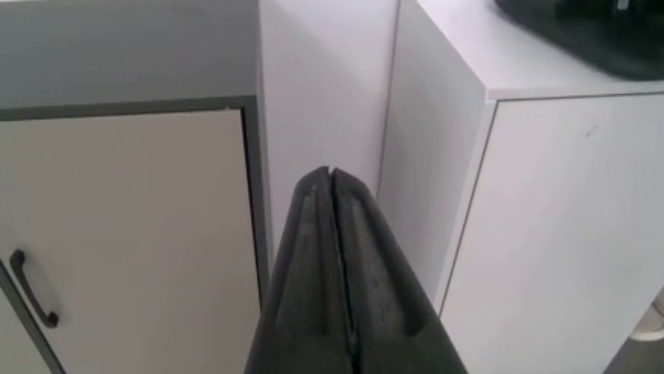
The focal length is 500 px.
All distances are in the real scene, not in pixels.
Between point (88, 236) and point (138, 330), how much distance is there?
0.447 feet

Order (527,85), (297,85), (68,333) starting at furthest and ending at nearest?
(297,85) > (68,333) > (527,85)

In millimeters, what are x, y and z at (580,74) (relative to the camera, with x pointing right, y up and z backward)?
(187, 84, -391)

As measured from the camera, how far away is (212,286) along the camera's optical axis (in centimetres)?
46.8

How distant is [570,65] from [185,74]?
0.989 feet

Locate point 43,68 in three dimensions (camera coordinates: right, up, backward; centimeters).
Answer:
(-23.8, 9.7, -38.8)

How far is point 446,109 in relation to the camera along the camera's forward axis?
0.446 m

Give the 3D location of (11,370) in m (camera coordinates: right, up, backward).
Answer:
(-0.359, -0.204, -0.511)

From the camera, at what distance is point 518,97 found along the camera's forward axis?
1.230 ft

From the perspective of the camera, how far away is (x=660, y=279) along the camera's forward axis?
20.62 inches

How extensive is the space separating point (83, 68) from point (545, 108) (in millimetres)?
362

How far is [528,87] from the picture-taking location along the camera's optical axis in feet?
1.223

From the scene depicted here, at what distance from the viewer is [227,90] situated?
36.1 centimetres

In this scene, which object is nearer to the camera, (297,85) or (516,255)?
(516,255)

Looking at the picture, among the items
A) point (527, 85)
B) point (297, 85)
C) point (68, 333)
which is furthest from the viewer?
point (297, 85)

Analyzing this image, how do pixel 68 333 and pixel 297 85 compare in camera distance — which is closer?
pixel 68 333

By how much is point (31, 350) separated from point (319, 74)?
462mm

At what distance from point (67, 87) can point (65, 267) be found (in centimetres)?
16.9

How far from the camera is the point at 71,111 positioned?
34.4cm

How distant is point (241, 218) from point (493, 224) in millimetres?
223

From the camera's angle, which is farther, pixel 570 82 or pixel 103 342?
pixel 103 342

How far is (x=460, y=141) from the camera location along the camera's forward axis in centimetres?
41.8

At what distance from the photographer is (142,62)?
15.64 inches
